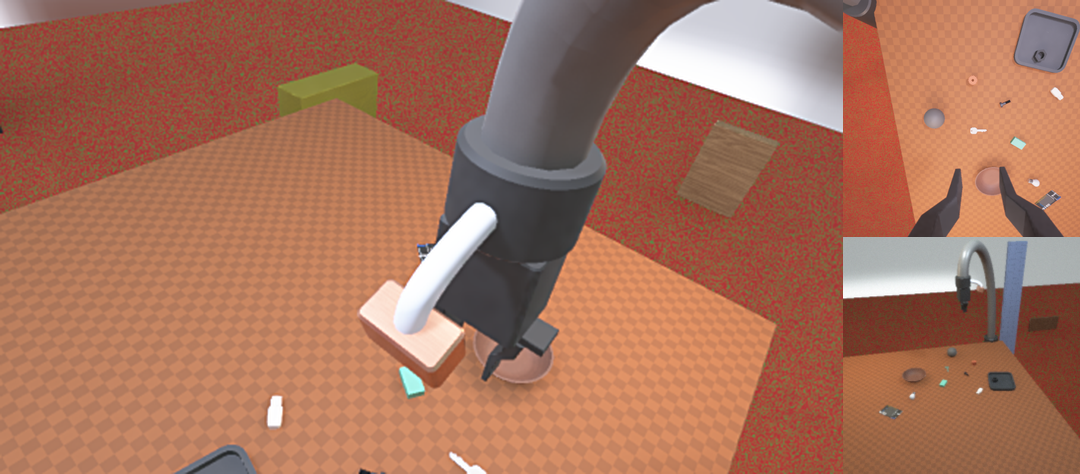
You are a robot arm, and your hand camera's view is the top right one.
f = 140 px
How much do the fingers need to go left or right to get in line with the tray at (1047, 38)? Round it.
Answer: Roughly 18 cm right for the tray at (1047, 38).
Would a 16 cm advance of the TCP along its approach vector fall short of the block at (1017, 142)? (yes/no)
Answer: yes
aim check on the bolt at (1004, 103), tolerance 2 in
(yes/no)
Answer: no
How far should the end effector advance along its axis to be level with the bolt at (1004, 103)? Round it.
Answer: 30 cm in the pointing direction.
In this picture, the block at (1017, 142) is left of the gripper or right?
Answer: Looks like right.
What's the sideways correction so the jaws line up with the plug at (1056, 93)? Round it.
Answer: Probably 22 cm right.
